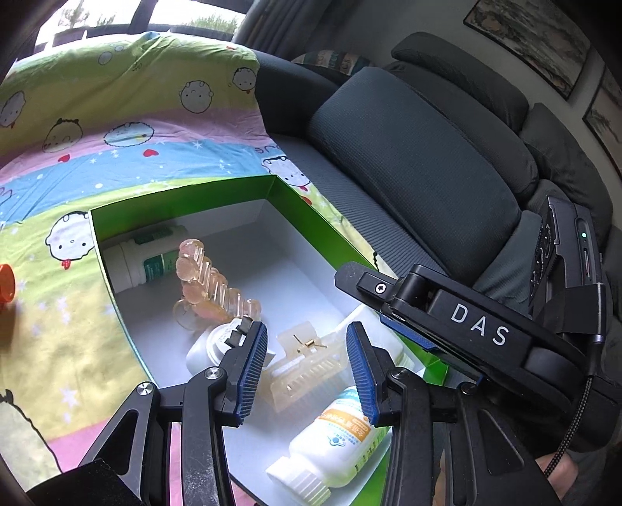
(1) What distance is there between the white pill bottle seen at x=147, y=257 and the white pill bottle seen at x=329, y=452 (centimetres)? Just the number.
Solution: 18.6
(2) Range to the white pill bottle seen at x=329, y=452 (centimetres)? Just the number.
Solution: 10.6
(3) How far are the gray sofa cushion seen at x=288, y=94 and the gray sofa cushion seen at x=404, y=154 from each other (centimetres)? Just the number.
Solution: 36.7
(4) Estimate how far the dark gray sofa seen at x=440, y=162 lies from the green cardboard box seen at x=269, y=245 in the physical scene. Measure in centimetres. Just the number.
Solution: 52.7
